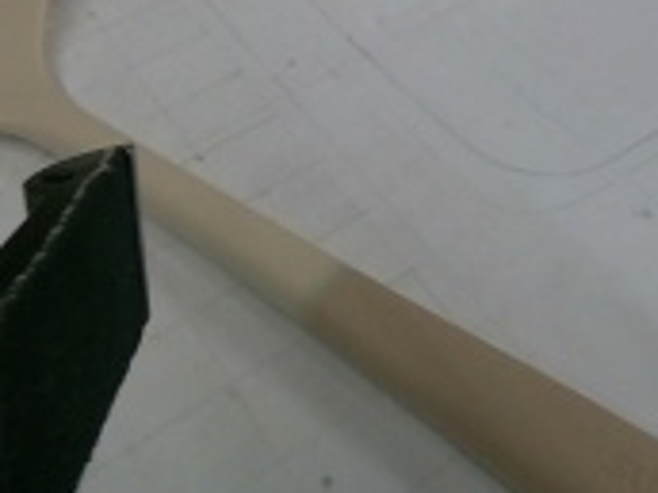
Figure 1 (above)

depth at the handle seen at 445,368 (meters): 0.16
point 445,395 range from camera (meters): 0.16
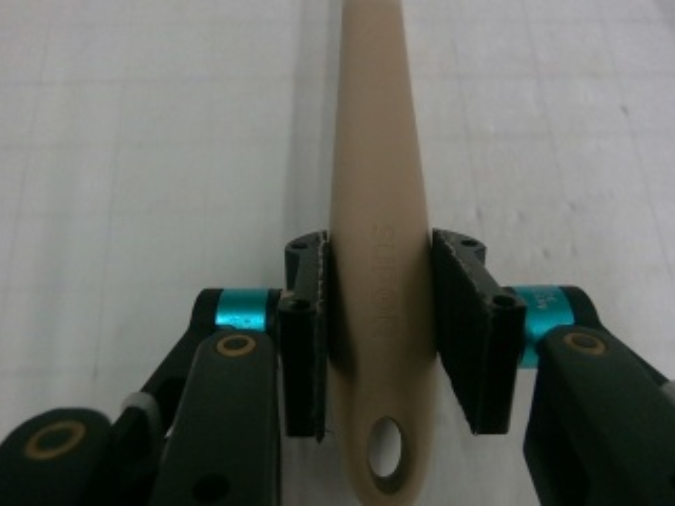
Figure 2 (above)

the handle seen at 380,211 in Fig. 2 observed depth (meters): 0.09
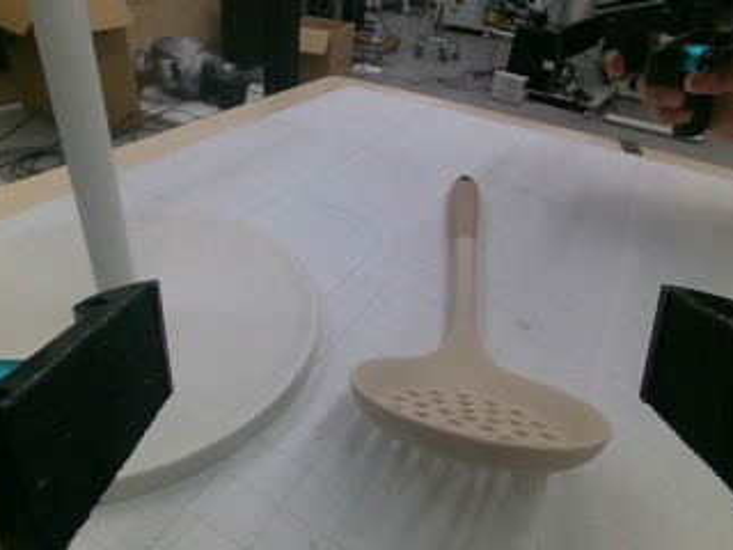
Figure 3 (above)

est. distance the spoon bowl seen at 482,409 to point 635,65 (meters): 0.32
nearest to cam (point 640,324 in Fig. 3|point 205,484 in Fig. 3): point 205,484 in Fig. 3
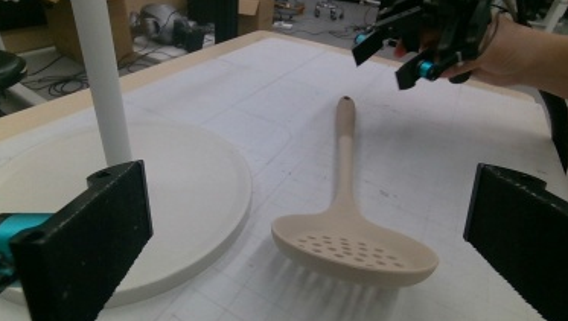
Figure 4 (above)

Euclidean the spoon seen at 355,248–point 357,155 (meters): 0.15
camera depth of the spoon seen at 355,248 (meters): 0.22
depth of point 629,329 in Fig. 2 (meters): 0.11
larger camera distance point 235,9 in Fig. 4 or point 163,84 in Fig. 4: point 235,9 in Fig. 4
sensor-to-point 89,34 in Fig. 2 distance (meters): 0.13
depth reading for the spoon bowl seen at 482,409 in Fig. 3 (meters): 0.22
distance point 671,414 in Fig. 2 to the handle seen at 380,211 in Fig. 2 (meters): 0.06
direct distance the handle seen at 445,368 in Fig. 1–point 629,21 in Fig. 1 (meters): 0.13
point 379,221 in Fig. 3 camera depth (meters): 0.39
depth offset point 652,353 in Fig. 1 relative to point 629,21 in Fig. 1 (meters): -0.05
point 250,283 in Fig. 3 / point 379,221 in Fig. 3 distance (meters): 0.13
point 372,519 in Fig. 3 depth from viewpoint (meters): 0.19
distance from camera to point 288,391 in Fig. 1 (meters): 0.18
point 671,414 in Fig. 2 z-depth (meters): 0.05
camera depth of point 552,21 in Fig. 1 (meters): 0.23
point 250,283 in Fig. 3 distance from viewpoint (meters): 0.29
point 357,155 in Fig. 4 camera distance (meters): 0.36
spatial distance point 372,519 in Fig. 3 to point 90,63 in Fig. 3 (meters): 0.21
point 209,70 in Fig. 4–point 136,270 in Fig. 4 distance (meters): 0.38
